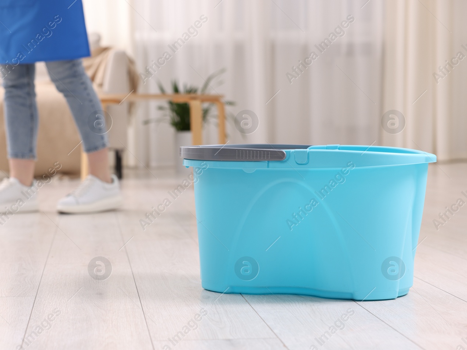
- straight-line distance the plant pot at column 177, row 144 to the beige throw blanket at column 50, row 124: 0.77 metres
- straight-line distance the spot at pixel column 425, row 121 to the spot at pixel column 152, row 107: 1.40 metres
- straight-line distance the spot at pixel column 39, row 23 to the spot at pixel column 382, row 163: 1.15 metres
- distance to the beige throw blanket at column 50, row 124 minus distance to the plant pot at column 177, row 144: -0.57 metres
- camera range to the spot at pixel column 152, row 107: 4.53 metres
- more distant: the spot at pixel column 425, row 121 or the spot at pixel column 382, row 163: The spot at pixel column 425, row 121
